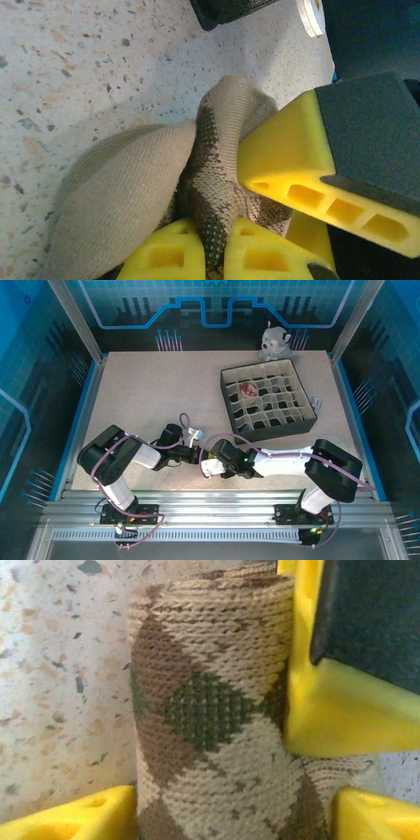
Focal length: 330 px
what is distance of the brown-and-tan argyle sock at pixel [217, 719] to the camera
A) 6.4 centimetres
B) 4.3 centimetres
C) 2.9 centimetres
A
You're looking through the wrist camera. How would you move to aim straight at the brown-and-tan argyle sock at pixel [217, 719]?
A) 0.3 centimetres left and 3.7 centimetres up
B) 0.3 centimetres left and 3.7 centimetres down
A
